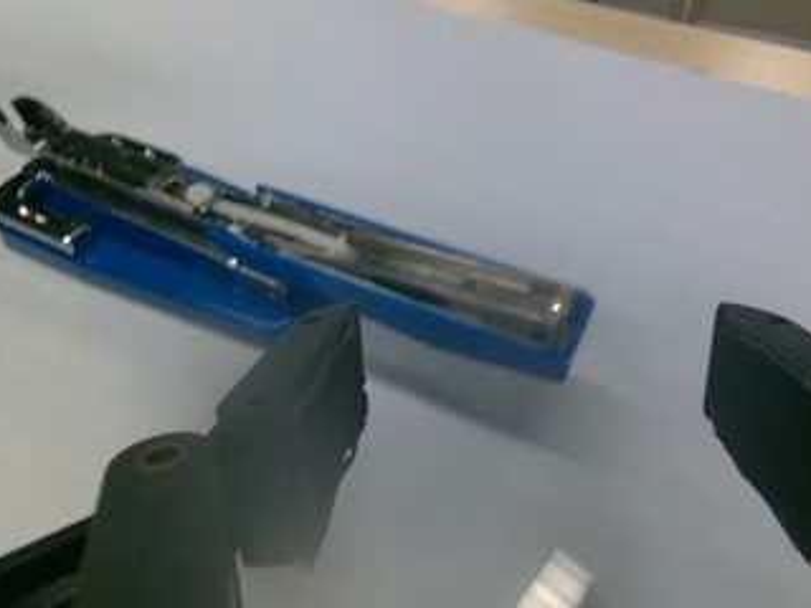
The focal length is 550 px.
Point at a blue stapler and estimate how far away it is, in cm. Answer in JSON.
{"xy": [247, 257], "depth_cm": 16.7}
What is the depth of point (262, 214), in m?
0.167
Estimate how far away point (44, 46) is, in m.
0.292
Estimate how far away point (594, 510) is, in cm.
14.6
